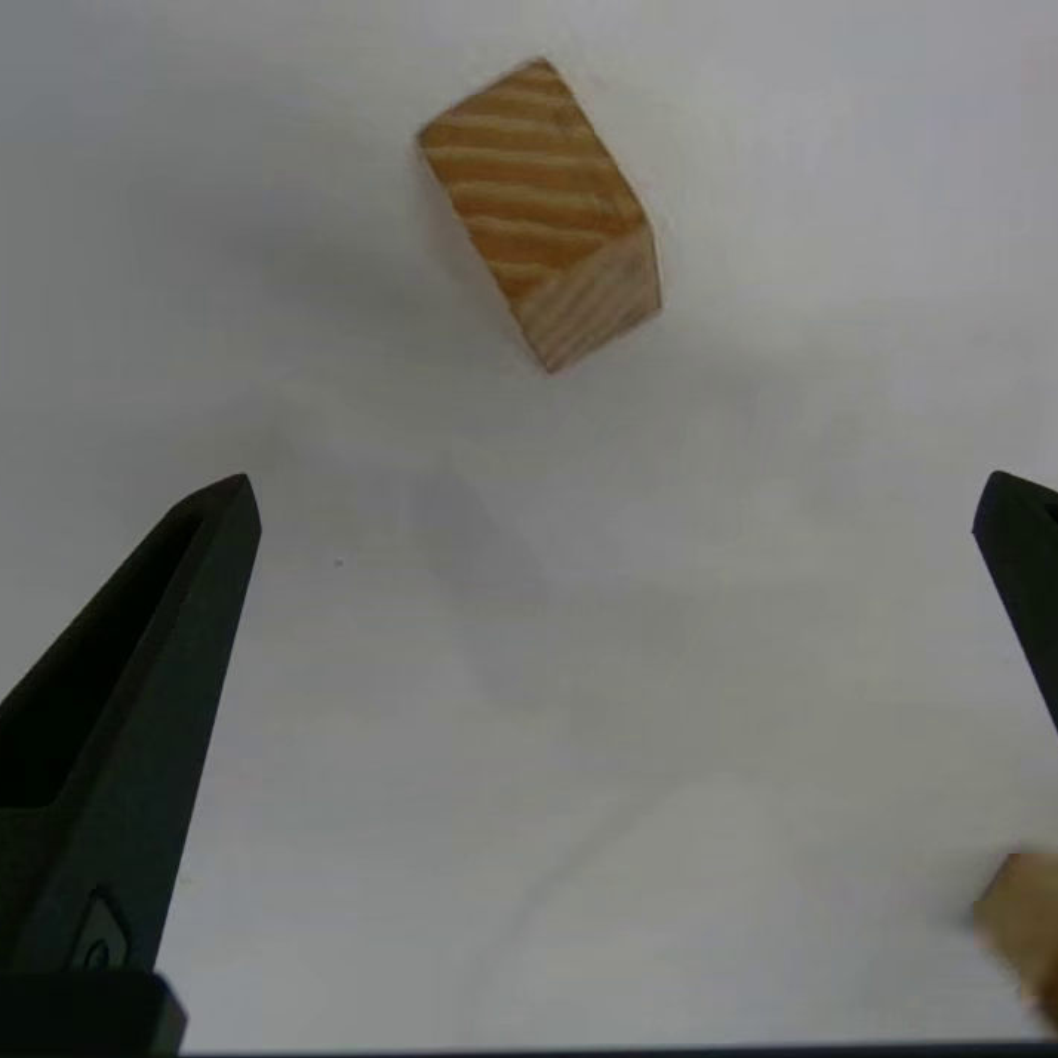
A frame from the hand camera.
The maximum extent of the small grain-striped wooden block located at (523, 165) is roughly 4.6 cm.
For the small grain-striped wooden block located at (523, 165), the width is 2.5 cm.
